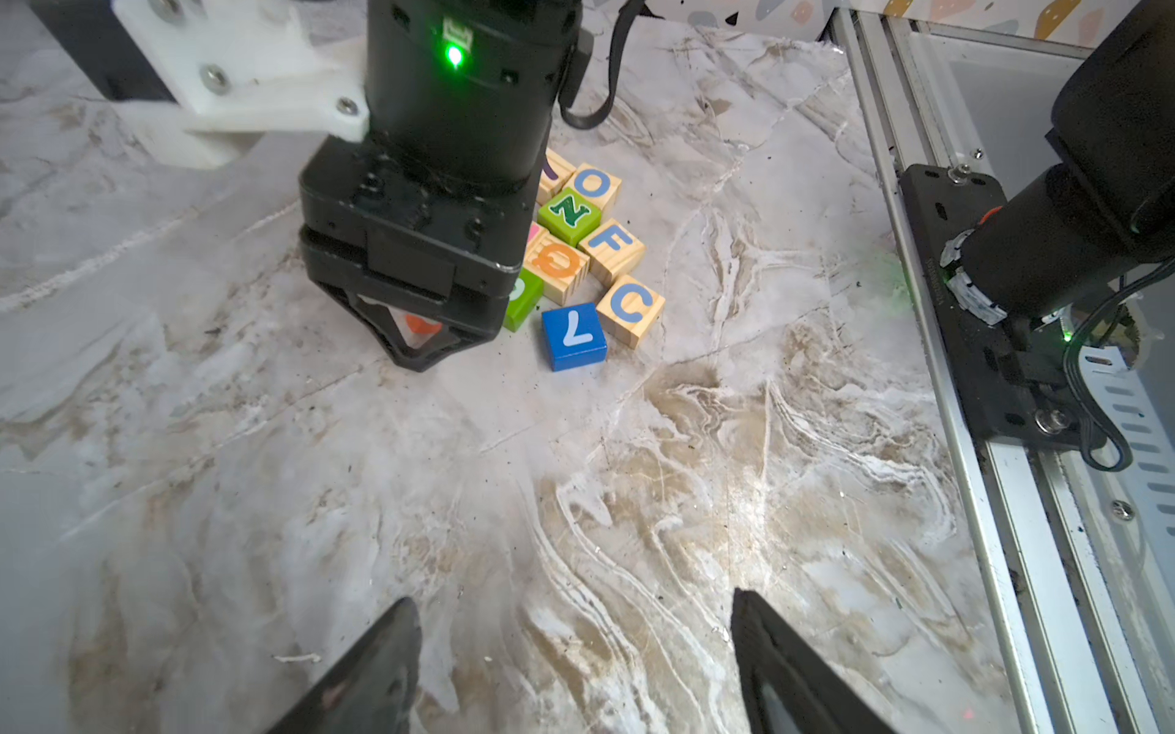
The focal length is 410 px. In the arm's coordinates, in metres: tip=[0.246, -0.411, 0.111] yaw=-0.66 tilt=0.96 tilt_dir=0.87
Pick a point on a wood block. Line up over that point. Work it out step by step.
Wood block: at (614, 248)
Where the gripper would land: (568, 615)
Error right in the image ≈ 0.025 m
Error up in the image ≈ 0.180 m
Image right, in the arm's axes = (cos(yaw), sin(yaw)) = (cos(-0.66), sin(-0.66)) = (0.790, -0.613)
Image up, in the arm's axes = (-sin(yaw), cos(yaw)) = (0.613, 0.790)
Move = error right · image right + error up · image up = 0.025 · (0.790, -0.613) + 0.180 · (0.613, 0.790) = (0.130, 0.127) m
New position = tip + move = (0.246, -0.411) + (0.130, 0.127) = (0.376, -0.284) m
Distance to move = √(0.130² + 0.127²) = 0.182 m
Already lined up (within 0.02 m)? 0.182 ≥ 0.02, so no
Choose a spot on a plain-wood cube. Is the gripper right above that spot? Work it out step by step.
Plain-wood cube: at (593, 185)
Where the gripper would land: (568, 615)
Error right in the image ≈ 0.014 m
Error up in the image ≈ 0.228 m
Image right, in the arm's axes = (cos(yaw), sin(yaw)) = (cos(-0.66), sin(-0.66)) = (0.790, -0.613)
Image up, in the arm's axes = (-sin(yaw), cos(yaw)) = (0.613, 0.790)
Move = error right · image right + error up · image up = 0.014 · (0.790, -0.613) + 0.228 · (0.613, 0.790) = (0.151, 0.172) m
New position = tip + move = (0.246, -0.411) + (0.151, 0.172) = (0.397, -0.239) m
Distance to move = √(0.151² + 0.172²) = 0.229 m
Lined up (within 0.02 m)? 0.229 ≥ 0.02, so no
